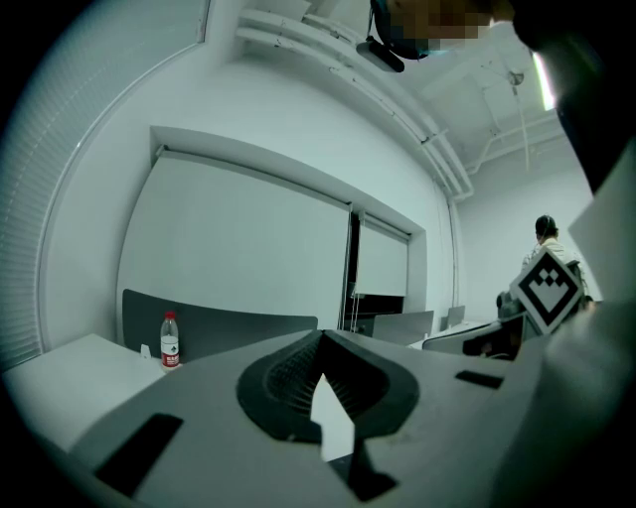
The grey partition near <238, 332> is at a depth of 49 cm.
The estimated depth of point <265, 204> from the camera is 77 cm.
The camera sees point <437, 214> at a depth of 163 cm.
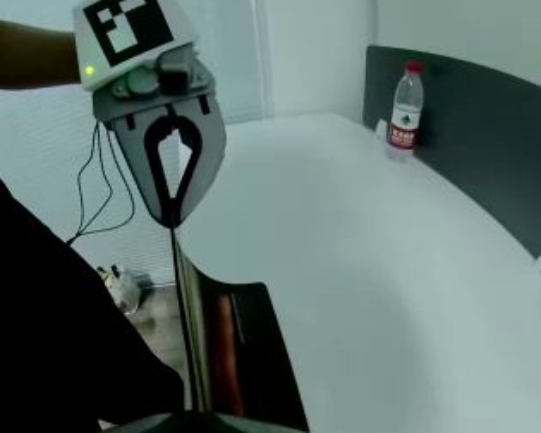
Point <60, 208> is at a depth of 96 cm.
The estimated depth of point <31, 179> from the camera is 85 cm.
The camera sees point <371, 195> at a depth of 52 cm.
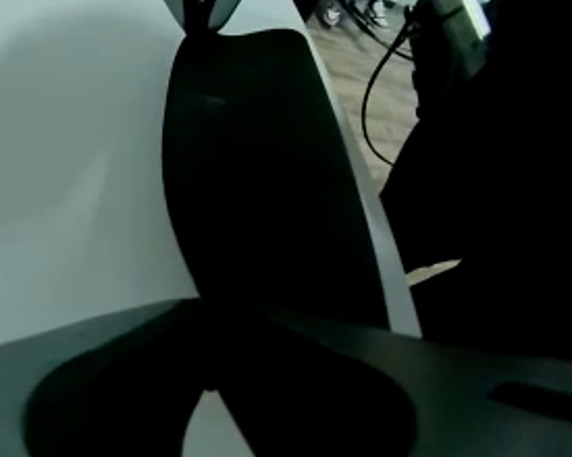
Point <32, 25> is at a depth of 16 cm.
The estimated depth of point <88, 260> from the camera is 13 cm.
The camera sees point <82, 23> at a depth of 18 cm.
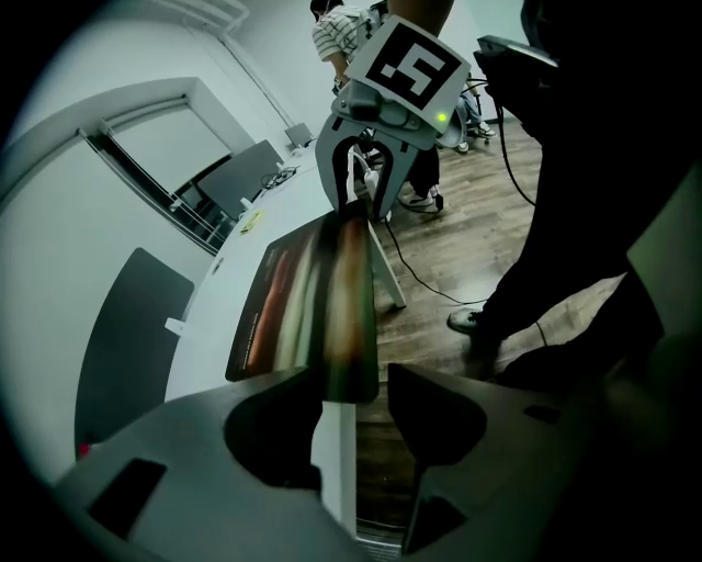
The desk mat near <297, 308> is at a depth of 16 cm.
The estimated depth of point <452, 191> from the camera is 119 cm.
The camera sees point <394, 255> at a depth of 113 cm.
